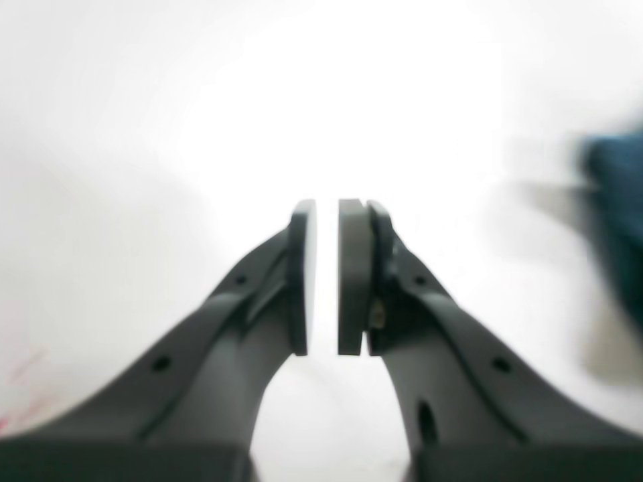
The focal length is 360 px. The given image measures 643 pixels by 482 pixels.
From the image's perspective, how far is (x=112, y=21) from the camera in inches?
13.94

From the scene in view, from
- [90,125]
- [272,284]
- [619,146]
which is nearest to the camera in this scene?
[272,284]

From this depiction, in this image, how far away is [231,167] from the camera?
30.9 centimetres

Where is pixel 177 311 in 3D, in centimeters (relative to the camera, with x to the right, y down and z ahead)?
(-11.6, 5.7, 29.9)

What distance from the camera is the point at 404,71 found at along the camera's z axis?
11.47 inches

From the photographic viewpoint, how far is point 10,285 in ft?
1.101

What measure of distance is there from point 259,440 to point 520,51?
0.358m

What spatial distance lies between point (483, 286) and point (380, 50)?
205 mm

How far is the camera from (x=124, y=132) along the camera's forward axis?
1.098ft

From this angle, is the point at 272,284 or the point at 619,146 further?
the point at 619,146

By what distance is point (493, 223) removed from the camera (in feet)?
0.864

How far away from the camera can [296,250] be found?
93 millimetres

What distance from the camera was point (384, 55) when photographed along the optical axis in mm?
297

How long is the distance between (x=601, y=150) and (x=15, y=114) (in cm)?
50.8

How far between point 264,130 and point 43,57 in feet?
0.812

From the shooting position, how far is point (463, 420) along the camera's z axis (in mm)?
60

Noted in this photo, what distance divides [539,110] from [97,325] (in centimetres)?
39.4

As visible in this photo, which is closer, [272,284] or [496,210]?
[272,284]

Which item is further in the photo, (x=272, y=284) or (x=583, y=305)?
(x=583, y=305)

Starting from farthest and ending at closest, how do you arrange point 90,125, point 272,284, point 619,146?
point 90,125
point 619,146
point 272,284

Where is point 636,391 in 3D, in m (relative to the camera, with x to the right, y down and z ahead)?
(0.211, 0.101, 0.231)

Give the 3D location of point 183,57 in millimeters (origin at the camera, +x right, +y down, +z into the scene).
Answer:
(-123, -165, 333)

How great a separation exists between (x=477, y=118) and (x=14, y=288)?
0.423 m
